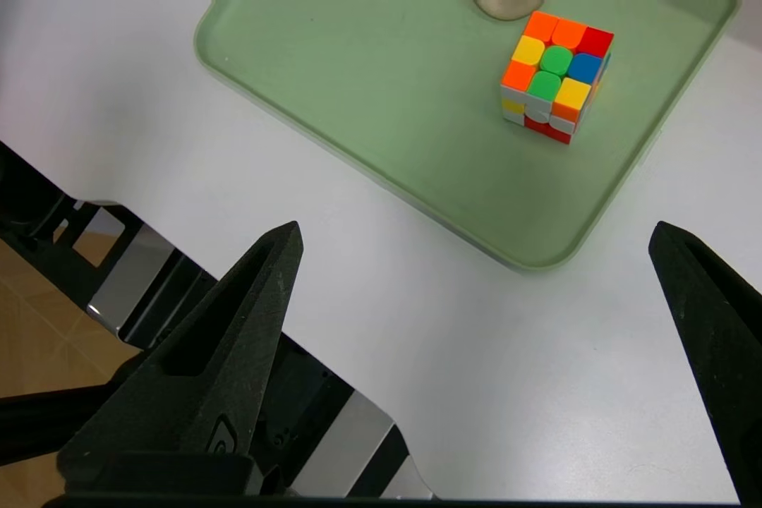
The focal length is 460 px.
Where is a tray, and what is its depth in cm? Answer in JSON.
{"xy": [376, 69], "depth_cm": 37.7}
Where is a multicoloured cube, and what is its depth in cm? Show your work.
Pixel: (561, 55)
Opposite edges: (512, 56), (593, 91)
Span in the image = sqrt((593 - 512)^2 + (91 - 56)^2) = 88 px
Real span ≈ 5.7 cm
Depth = focal length * real span / span in the image = 460 * 5.7 / 88 = 29.8 cm
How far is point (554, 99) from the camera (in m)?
0.29
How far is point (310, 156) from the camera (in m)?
0.38
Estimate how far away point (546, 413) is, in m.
0.32
